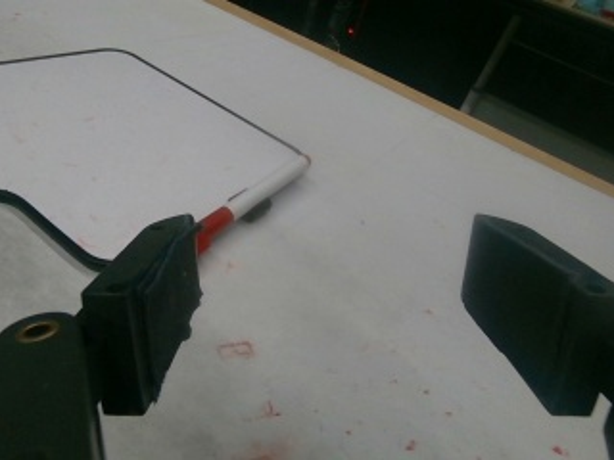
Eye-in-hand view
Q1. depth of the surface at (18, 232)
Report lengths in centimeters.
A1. 18.2

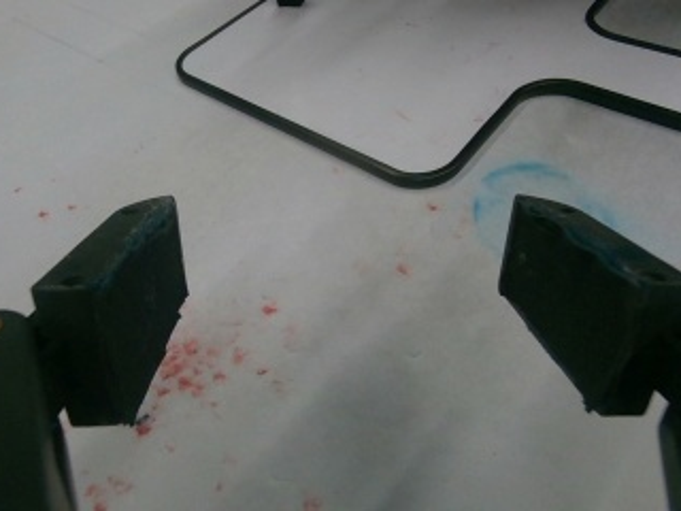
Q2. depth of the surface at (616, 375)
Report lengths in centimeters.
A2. 7.8

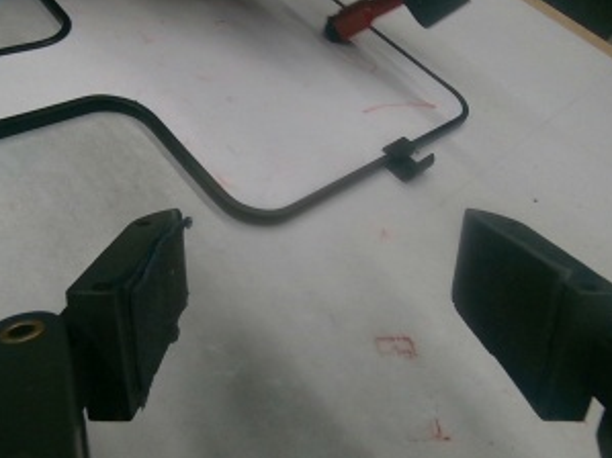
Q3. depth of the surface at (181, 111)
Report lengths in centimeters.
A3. 17.9

